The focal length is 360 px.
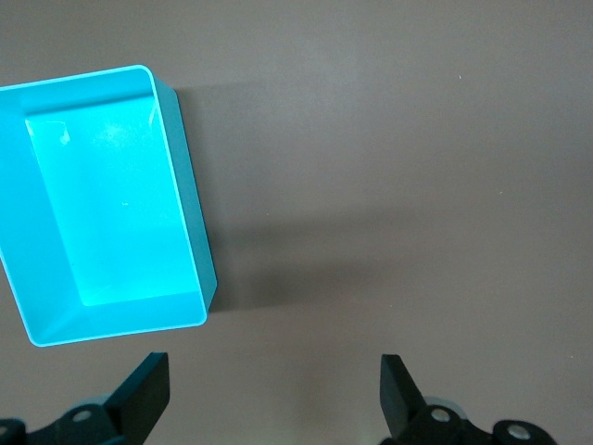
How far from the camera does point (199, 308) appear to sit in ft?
1.635

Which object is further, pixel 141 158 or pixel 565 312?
pixel 565 312

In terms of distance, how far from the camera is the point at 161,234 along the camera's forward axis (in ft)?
1.773

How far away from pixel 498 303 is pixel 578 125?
0.927 ft

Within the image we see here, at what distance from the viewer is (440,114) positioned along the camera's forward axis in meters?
0.499

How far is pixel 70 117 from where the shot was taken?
0.501 metres

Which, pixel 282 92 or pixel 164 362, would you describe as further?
pixel 282 92

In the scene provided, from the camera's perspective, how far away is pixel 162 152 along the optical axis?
513 millimetres

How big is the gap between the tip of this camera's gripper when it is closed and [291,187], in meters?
0.379

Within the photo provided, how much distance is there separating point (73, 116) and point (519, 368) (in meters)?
0.793

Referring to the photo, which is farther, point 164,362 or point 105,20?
point 105,20

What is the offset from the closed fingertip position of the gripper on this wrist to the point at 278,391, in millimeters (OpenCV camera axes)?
(-25, 217, 440)

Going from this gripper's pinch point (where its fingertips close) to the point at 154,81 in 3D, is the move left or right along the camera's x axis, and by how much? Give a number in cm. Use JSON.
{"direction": "left", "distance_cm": 14.9}

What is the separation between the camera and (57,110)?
0.499 metres

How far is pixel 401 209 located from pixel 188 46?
375 mm

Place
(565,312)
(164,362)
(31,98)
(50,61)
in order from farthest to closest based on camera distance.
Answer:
(565,312) → (50,61) → (31,98) → (164,362)

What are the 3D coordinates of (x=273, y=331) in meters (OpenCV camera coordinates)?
(-0.041, 0.169, 0.578)

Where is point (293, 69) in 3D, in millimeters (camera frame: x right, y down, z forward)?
(-8, -214, 487)

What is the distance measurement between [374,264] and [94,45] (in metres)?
0.501

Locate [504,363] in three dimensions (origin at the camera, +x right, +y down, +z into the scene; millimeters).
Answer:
(340, 227, 589)

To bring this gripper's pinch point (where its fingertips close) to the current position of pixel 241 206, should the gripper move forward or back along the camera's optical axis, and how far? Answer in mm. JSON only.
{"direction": "forward", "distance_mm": 367}

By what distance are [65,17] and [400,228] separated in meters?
0.545

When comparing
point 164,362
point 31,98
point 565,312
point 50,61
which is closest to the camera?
point 164,362

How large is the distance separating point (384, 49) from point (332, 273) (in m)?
0.326

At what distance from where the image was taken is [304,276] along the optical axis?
1.825 ft

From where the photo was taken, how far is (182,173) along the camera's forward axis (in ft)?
1.503

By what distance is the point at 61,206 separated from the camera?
1.740 feet
